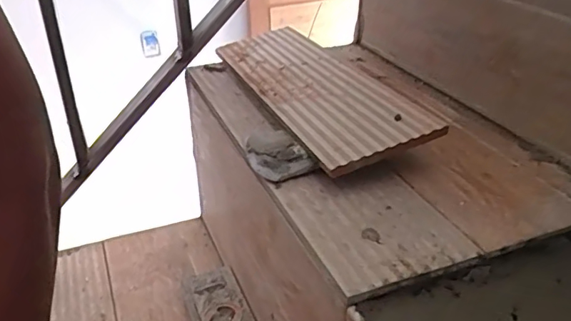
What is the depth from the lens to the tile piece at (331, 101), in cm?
50.5
